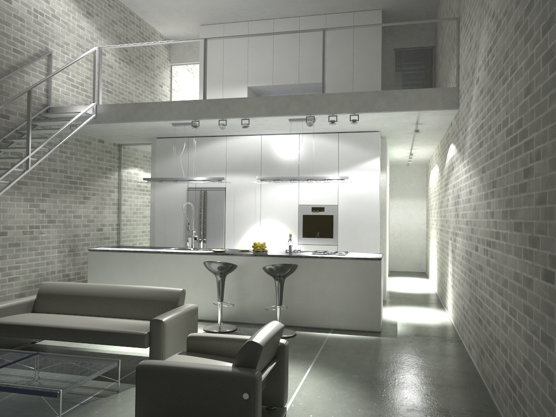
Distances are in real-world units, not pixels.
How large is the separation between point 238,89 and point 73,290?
270 inches

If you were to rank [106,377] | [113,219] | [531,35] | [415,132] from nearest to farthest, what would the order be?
[531,35], [106,377], [415,132], [113,219]

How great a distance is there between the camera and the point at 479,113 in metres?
4.89

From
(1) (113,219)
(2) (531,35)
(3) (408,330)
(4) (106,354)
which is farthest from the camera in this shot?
(1) (113,219)

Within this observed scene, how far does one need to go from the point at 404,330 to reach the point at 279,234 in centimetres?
295

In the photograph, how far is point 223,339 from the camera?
386 cm

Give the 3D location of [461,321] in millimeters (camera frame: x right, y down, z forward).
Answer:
(2324, 1431, 6088)

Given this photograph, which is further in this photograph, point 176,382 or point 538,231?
point 176,382

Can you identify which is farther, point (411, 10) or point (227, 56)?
point (227, 56)

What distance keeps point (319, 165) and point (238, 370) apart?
5799 millimetres

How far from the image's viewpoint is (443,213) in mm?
8487

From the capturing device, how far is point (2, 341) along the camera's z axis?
16.8 feet

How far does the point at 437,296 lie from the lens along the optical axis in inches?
367

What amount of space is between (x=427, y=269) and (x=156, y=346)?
9.66 meters

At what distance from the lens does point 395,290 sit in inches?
396

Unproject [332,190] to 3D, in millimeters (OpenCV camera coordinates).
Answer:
(944, -308, 8411)

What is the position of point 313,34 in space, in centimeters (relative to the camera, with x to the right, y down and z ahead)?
(78, -387, 1071)

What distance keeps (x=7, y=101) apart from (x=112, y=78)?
4.04m

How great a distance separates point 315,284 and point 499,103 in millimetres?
3465

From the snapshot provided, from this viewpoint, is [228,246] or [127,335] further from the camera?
[228,246]

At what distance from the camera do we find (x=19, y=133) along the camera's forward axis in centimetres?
747

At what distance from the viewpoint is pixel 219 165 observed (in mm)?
8916

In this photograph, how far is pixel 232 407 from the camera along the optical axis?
117 inches
